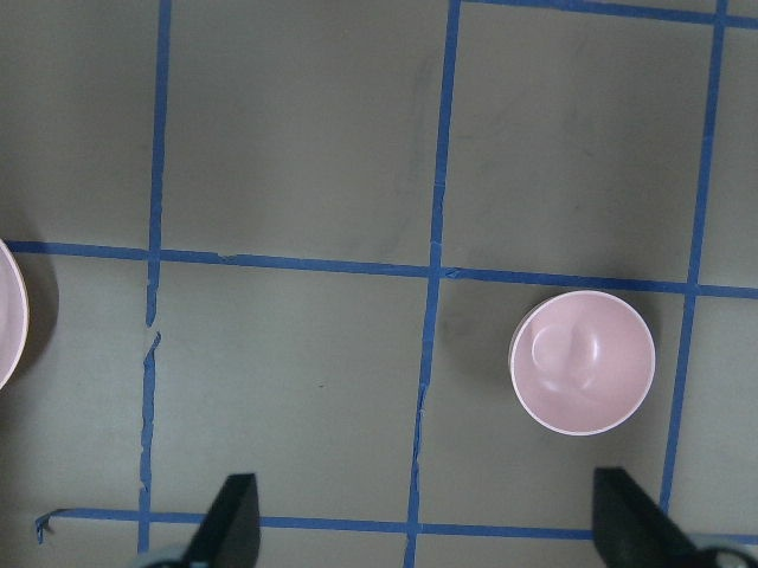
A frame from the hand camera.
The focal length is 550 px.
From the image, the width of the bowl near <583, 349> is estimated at 116 millimeters.
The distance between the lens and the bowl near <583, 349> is 494 millimeters.
